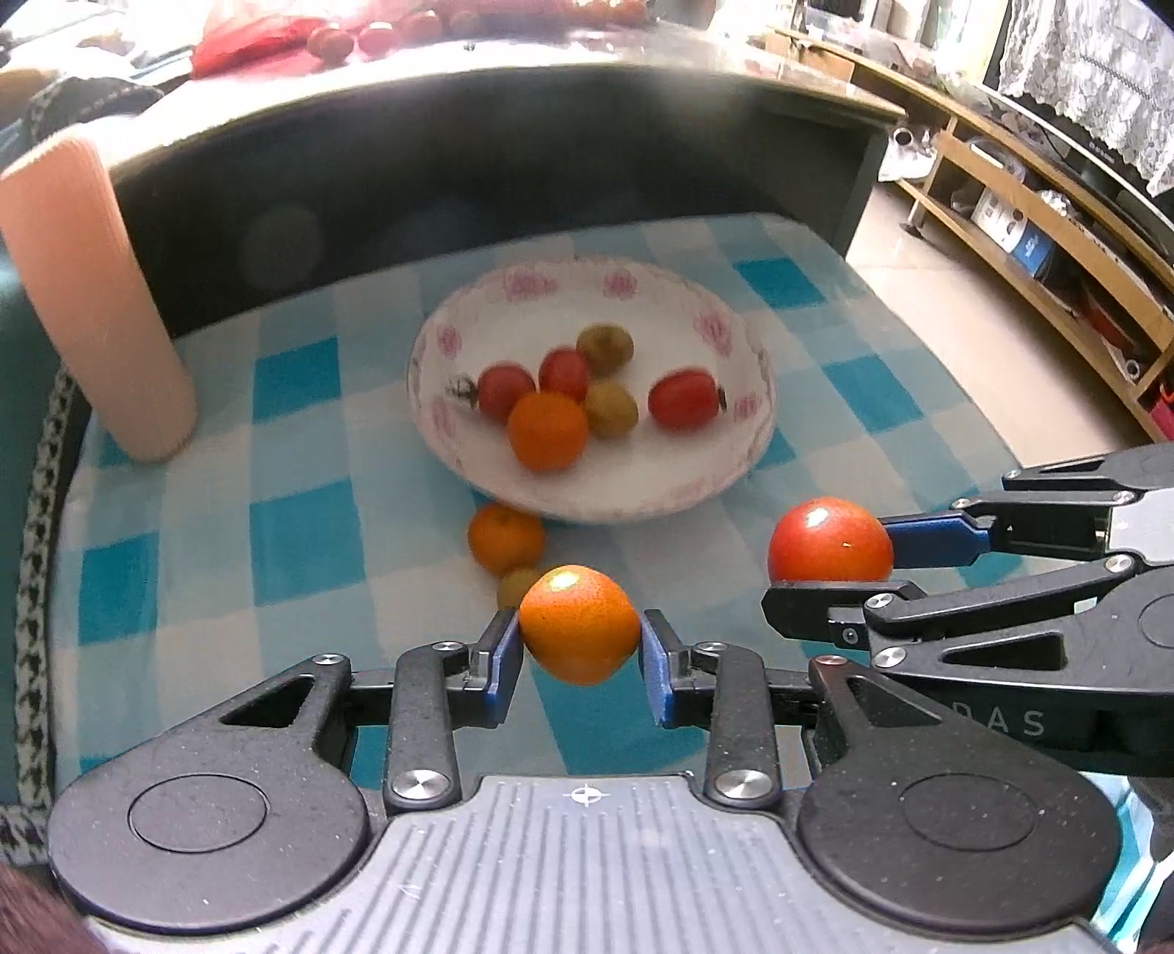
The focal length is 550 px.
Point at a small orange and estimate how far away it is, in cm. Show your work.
Location: (580, 627)
Opposite edges: (537, 583), (620, 666)
Span in pixels = √((620 - 537)² + (666 - 583)²) = 117 px
True span ≈ 3.1 cm
Distance = focal length × true span / span in pixels = 550 × 3.1 / 117 = 14.6 cm
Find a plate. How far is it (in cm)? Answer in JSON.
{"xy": [527, 310], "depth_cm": 30.4}
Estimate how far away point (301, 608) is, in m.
0.21
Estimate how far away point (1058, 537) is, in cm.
12.7
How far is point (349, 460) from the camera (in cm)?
25.7
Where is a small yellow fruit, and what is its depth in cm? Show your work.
Location: (613, 412)
Opposite edges: (602, 380), (619, 437)
Span in pixels = √((619 - 602)² + (437 - 380)²) = 59 px
True span ≈ 2.8 cm
Distance = focal length × true span / span in pixels = 550 × 2.8 / 59 = 26.1 cm
